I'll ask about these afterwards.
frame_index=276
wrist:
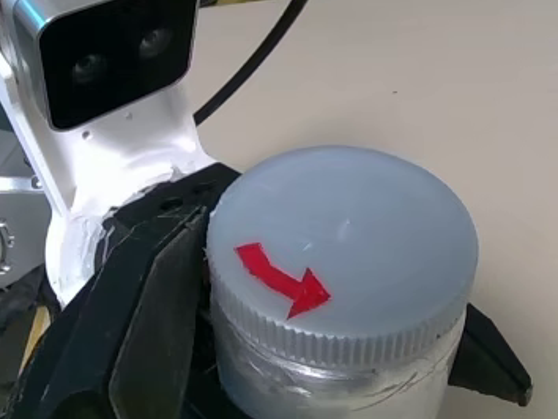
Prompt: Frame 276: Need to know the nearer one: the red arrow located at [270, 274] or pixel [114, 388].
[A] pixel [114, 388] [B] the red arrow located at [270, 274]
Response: [A]

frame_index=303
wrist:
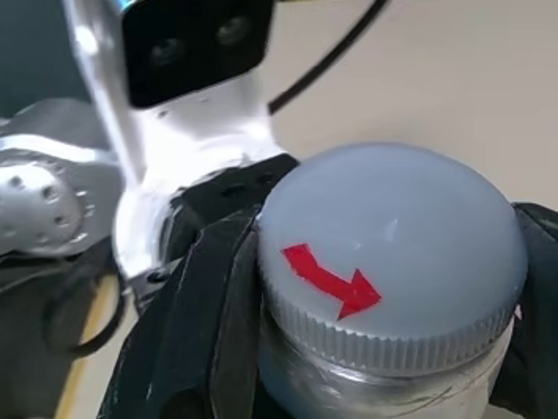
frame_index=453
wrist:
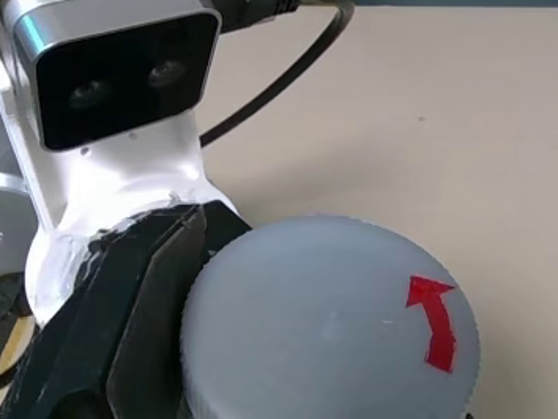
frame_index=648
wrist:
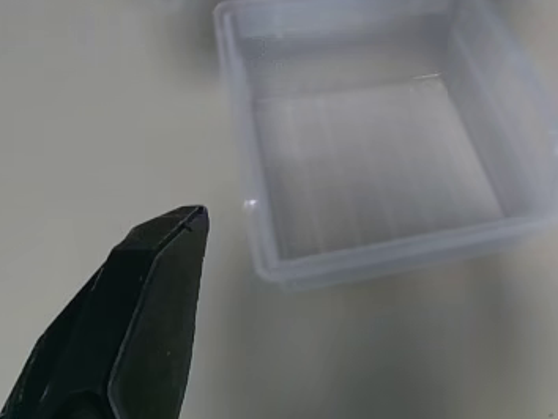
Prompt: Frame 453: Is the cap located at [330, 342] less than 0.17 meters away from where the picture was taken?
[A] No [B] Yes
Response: [B]

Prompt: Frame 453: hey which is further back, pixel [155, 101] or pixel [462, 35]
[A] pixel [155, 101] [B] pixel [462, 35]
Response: [B]

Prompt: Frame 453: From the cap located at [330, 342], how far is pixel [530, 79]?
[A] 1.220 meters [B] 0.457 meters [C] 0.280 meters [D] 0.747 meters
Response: [B]

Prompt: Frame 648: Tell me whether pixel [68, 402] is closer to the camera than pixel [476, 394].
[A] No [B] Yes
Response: [B]

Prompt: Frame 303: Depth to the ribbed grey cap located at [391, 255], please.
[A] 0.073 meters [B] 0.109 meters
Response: [B]

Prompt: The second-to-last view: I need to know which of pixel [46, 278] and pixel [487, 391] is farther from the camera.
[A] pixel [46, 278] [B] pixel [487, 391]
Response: [B]

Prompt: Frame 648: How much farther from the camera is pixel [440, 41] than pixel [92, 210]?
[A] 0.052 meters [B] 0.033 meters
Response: [B]

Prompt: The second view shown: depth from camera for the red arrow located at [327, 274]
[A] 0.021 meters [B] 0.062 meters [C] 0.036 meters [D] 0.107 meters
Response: [D]

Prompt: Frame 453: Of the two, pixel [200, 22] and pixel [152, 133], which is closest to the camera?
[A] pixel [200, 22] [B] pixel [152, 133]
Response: [A]

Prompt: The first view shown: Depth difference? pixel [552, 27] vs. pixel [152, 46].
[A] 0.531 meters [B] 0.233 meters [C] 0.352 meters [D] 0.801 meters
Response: [C]

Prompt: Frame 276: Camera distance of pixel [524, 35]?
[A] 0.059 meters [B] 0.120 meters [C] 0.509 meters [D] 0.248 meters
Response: [C]

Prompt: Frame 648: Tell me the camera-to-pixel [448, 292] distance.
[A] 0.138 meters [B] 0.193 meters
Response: [B]

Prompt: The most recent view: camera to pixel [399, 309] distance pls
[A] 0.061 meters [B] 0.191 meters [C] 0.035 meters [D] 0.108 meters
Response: [B]

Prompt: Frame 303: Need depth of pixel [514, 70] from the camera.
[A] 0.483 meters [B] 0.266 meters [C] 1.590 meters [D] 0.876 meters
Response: [A]

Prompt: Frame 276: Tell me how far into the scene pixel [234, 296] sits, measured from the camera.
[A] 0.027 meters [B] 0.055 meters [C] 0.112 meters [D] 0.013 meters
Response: [C]

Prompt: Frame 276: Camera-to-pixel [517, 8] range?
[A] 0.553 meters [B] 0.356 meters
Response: [A]

